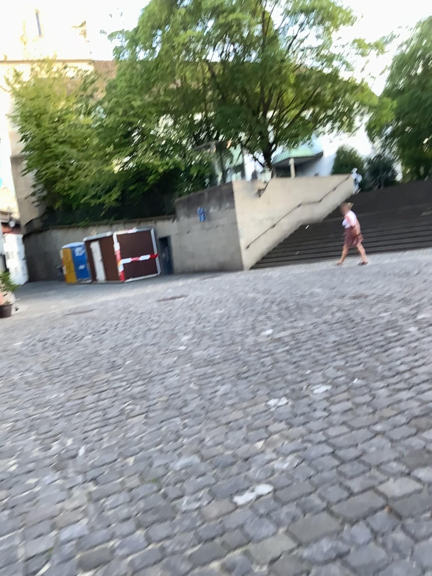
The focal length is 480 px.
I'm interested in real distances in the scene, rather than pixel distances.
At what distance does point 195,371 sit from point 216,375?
0.31 meters

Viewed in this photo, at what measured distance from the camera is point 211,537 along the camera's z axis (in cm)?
202

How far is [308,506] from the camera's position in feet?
6.94

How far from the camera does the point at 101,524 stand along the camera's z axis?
2254 millimetres

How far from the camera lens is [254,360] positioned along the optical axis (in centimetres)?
457

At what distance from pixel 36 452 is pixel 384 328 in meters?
3.45

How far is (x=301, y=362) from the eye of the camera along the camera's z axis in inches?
167

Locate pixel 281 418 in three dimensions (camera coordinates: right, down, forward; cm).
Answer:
(43, 88, 310)

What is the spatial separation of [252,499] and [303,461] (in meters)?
0.40

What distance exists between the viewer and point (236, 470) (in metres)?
2.55

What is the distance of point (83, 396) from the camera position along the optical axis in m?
4.29

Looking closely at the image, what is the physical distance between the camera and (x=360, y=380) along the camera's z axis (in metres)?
3.55

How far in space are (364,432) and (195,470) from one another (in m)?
0.97

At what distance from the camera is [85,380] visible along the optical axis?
4801 mm

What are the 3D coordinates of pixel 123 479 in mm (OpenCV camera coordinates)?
(-502, 1087, 2645)

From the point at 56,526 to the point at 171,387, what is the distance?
1906mm

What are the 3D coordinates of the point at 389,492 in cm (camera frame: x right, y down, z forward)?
(77, 93, 212)
